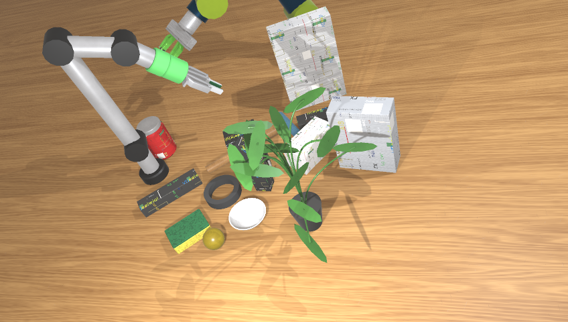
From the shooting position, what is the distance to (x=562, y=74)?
125.5cm

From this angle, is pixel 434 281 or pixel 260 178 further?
pixel 260 178

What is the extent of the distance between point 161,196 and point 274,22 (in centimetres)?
95.5

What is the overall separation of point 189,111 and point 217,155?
0.938ft

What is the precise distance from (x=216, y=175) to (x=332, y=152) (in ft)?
1.165

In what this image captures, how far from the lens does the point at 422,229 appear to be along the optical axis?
3.413 ft

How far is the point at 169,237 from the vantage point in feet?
3.876

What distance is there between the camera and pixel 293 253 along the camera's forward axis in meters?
1.088

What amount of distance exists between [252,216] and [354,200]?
27.2 cm

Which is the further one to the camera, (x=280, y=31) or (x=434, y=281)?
(x=280, y=31)

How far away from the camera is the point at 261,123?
858 mm

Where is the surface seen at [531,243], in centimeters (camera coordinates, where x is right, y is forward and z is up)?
(52.5, 94.9, -17.5)

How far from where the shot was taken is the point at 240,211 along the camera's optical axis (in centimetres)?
121.3

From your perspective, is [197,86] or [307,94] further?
[197,86]

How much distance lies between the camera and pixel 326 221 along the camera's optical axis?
44.35 inches

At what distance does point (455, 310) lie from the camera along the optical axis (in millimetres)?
897

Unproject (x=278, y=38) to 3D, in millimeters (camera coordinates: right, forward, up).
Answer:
(-14, 1261, 344)
